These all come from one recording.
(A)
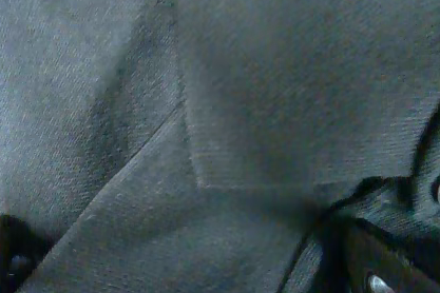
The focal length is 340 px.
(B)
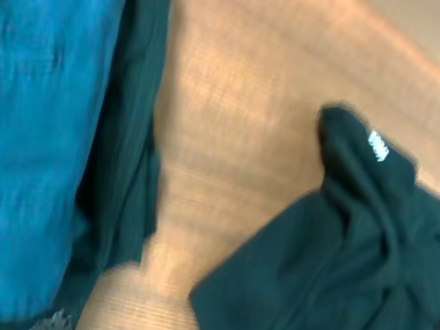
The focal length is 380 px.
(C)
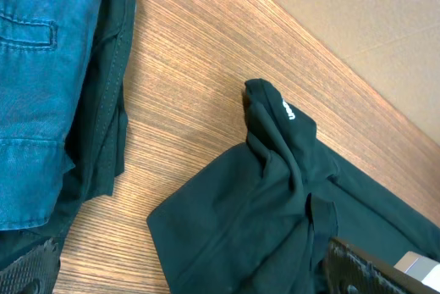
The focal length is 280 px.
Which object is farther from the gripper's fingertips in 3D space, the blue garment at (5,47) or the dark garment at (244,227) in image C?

dark garment

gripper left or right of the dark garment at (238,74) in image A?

left

